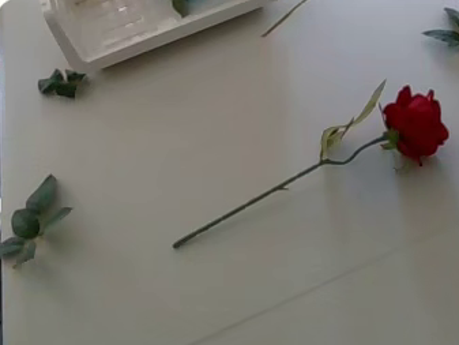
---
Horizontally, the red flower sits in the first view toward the right.
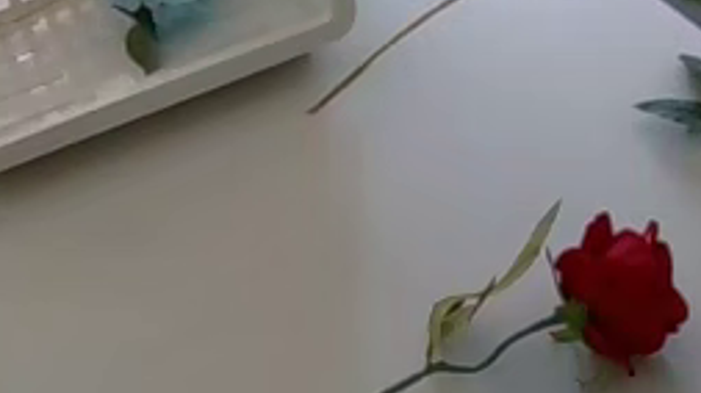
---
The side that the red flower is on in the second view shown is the right.
